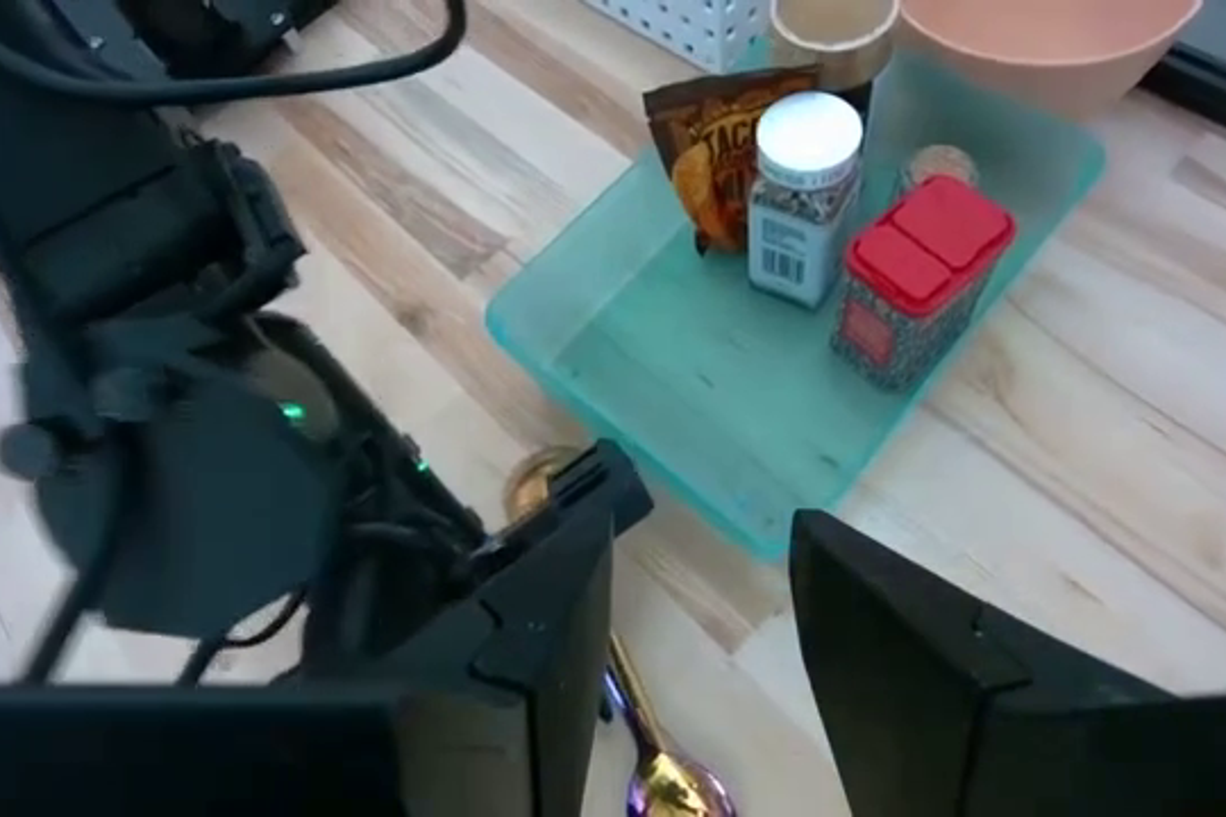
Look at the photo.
If this photo were flipped horizontally, which side of the red-lidded jar at column 922, row 253 would the seasoning packet at column 707, row 110 appear on, right or left?
[a] right
[b] left
a
Tap the seasoning packet at column 707, row 110 on its side nearest the red-lidded jar at column 922, row 253. Does it scoot left or right as the camera sees it?
[a] right
[b] left
b
If the gripper ignored the item closer to the image's top edge, which of the seasoning packet at column 707, row 110 or the red-lidded jar at column 922, row 253 would it pick?
[a] the red-lidded jar
[b] the seasoning packet
a
